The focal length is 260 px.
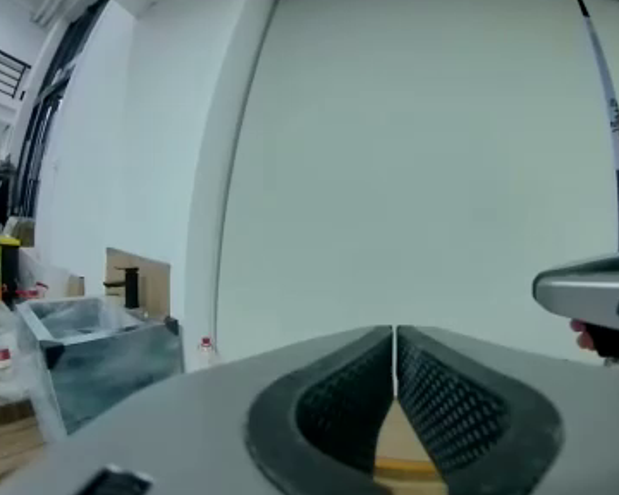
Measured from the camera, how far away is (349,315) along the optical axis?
3.235 feet

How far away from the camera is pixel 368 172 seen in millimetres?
946

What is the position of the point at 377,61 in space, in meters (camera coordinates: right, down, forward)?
(0.260, -0.822, 0.924)

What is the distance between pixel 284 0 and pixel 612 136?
74.72 inches

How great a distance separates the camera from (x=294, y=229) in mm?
1071

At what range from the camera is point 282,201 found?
3.586 feet

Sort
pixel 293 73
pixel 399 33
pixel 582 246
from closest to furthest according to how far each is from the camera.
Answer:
pixel 582 246 → pixel 399 33 → pixel 293 73

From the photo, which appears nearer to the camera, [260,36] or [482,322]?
[482,322]

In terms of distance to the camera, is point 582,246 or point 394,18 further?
point 394,18

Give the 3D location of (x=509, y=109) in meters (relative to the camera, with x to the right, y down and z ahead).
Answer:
(0.764, -0.529, 0.703)

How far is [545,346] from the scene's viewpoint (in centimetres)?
69.4

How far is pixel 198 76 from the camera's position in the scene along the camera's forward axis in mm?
1100

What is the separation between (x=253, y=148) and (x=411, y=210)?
0.765m

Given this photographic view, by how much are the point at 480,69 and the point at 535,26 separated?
17.17 inches

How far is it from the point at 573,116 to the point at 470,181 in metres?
0.566

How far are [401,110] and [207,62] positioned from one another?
3.203ft

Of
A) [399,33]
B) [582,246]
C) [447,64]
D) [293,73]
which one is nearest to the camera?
[582,246]

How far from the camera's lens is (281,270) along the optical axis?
1.094 metres

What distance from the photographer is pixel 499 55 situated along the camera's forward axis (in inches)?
27.39

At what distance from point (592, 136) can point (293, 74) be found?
55.04 inches

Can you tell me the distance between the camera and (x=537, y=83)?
638 mm

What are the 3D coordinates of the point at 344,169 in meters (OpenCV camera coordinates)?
(0.131, -0.308, 0.986)

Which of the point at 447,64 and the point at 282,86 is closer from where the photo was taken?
the point at 447,64
